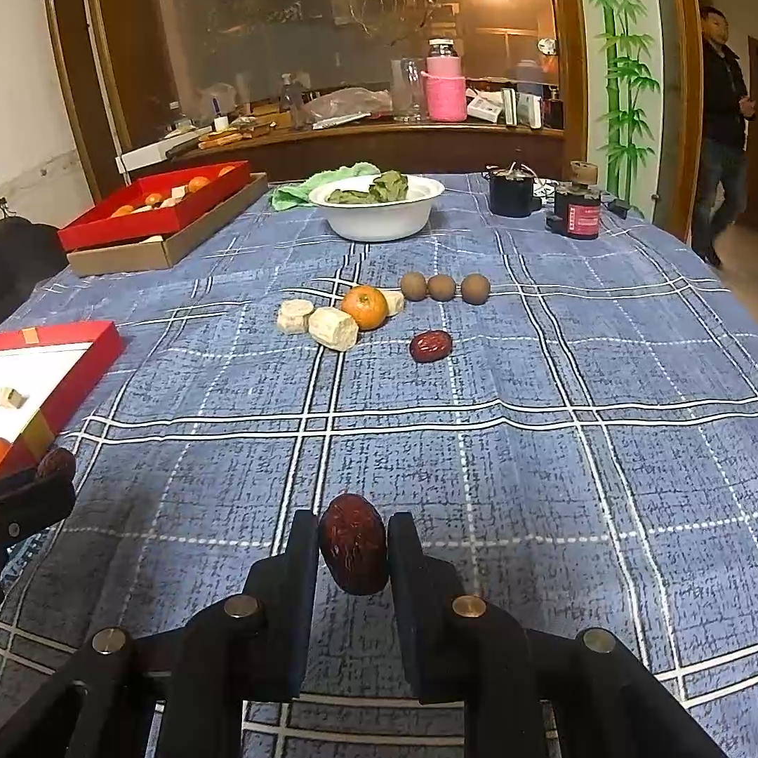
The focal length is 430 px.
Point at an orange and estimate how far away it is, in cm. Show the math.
Location: (365, 302)
Edges: (350, 290), (382, 323)
Size in the image = sqrt((382 - 350)**2 + (323 - 290)**2) = 46 px
True size ~ 3.3 cm
Distance from the camera = focal length * true size / size in the image = 430 * 3.3 / 46 = 30.8 cm
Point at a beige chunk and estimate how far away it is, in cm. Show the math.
Location: (334, 328)
Edges: (309, 318), (356, 339)
Size in the image = sqrt((356 - 309)**2 + (339 - 318)**2) = 51 px
True size ~ 3.6 cm
Distance from the camera = focal length * true size / size in the image = 430 * 3.6 / 51 = 30.4 cm
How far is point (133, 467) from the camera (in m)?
0.236
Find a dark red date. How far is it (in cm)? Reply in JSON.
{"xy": [349, 534], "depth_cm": 11.5}
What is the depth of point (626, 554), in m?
0.158
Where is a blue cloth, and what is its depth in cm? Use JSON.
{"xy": [610, 455], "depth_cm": 19.9}
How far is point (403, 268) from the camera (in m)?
0.370
